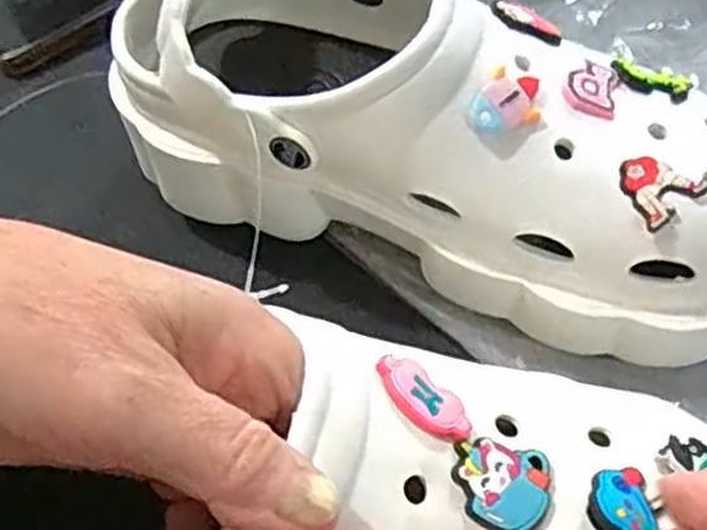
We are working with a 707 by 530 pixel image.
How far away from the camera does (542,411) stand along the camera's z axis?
0.229m

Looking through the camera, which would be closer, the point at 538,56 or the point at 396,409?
the point at 396,409

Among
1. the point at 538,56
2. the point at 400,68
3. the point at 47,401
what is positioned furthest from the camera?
the point at 538,56

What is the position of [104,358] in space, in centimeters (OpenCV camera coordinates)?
(-5.2, 1.9, 17.1)

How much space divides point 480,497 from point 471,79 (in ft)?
0.431

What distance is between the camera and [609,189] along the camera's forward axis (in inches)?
10.42

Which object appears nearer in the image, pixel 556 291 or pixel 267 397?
pixel 267 397

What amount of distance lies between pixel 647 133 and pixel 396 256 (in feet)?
0.359

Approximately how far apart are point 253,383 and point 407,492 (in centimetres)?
4.9

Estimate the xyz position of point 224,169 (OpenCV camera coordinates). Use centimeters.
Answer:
(-4.9, -3.6, 31.3)

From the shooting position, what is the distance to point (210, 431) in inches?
6.90

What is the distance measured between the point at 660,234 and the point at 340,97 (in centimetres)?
11.2

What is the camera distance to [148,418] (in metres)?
0.170

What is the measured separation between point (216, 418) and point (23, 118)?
259 millimetres

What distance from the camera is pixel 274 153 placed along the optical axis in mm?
290

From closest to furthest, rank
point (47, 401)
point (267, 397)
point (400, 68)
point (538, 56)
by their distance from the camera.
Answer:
1. point (47, 401)
2. point (267, 397)
3. point (400, 68)
4. point (538, 56)

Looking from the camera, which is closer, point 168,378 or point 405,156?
point 168,378

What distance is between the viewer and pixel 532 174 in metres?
0.267

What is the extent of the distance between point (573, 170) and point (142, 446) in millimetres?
166

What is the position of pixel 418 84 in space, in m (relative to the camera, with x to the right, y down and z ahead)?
(0.021, -0.057, 0.258)

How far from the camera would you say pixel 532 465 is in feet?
0.698

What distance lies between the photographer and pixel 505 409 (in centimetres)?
22.6

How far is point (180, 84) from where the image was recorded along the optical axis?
0.970 ft
